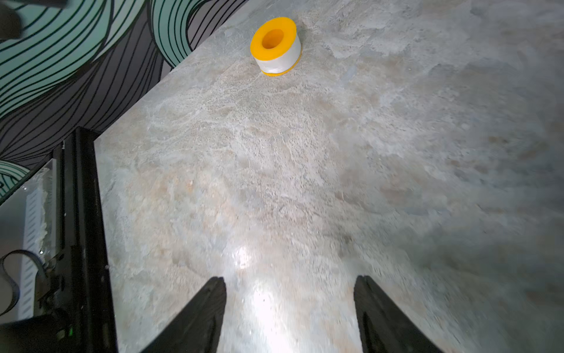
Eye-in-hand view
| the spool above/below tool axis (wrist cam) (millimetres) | 113 up |
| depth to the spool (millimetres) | 237 |
